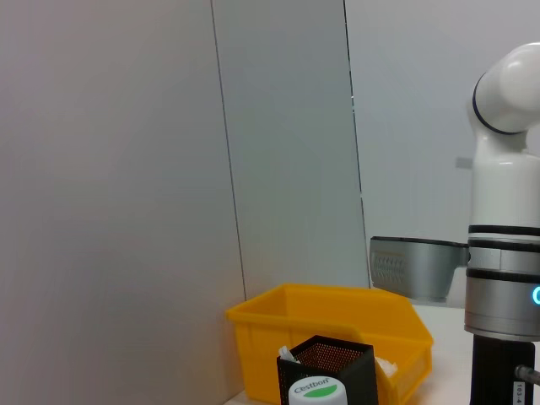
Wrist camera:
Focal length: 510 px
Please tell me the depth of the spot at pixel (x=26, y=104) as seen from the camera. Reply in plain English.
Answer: Relative to the camera, the spot at pixel (x=26, y=104) sits at a depth of 456 millimetres.
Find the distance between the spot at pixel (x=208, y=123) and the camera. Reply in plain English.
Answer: From where the picture was taken, the spot at pixel (x=208, y=123) is about 656 millimetres away.
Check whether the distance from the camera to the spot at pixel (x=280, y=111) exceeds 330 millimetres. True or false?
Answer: True
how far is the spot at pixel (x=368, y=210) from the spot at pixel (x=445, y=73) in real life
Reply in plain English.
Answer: Going straight from the spot at pixel (x=445, y=73) to the spot at pixel (x=368, y=210) covers 291 millimetres.
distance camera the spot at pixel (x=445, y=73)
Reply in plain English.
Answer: The depth of the spot at pixel (x=445, y=73) is 920 millimetres.
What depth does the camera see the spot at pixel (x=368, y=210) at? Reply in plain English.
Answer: The distance from the camera to the spot at pixel (x=368, y=210) is 1029 millimetres.
